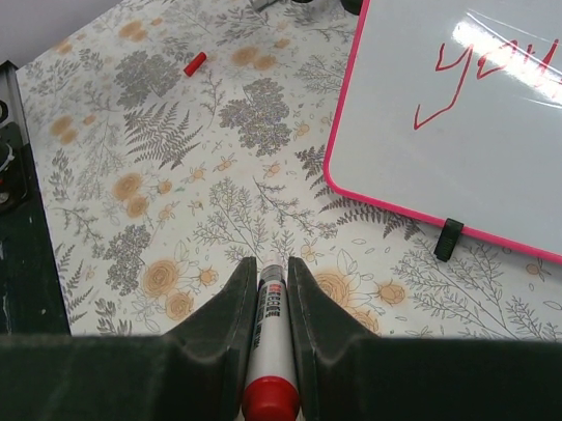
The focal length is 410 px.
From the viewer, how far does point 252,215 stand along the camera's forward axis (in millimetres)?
417

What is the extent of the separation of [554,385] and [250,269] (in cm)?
11.0

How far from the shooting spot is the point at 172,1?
28.10 inches

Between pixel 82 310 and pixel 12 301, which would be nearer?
pixel 82 310

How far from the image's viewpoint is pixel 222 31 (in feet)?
2.008

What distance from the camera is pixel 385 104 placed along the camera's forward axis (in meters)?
0.344

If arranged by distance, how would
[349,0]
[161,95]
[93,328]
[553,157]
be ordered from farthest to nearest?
[161,95] > [349,0] > [93,328] > [553,157]

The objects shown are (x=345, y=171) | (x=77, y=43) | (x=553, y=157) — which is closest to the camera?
(x=553, y=157)

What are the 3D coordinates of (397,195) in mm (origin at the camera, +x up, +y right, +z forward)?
(12, 97, 340)

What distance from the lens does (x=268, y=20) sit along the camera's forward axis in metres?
0.591

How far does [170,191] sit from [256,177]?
10.6 cm

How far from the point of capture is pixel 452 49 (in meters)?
0.313

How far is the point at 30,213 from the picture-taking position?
53.5 centimetres

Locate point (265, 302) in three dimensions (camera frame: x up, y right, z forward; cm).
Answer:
(-2.6, -0.4, 11.3)

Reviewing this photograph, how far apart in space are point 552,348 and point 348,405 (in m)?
0.021

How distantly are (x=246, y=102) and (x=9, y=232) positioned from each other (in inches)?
13.94

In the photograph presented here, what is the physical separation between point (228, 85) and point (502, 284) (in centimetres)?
40.0

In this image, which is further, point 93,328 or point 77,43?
point 77,43

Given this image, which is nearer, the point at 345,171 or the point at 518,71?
the point at 518,71

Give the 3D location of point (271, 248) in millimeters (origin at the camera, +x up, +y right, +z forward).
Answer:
(-36, -9, 390)

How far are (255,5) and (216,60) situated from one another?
0.352 ft

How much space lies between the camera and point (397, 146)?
0.339m

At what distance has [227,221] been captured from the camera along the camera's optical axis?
1.388 ft
